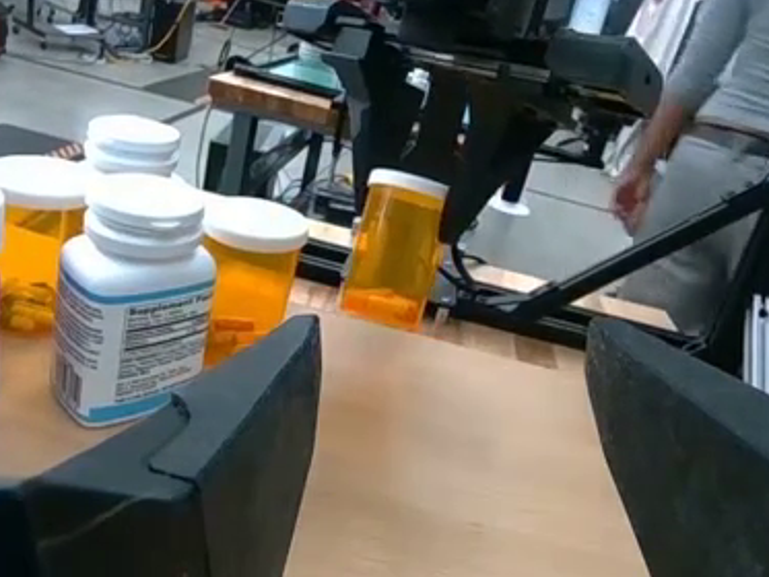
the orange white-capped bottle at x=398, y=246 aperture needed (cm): 4
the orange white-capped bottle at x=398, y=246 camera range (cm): 30
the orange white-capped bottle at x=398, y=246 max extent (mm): 70
